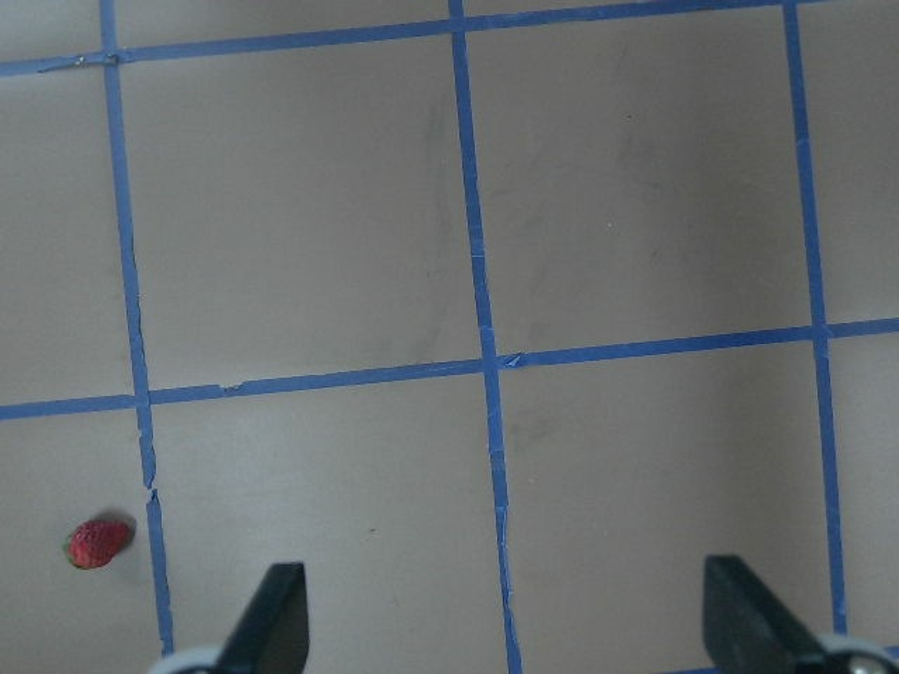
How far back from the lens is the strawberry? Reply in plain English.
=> Around 0.427 meters.
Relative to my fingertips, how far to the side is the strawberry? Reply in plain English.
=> Close to 0.251 meters left.
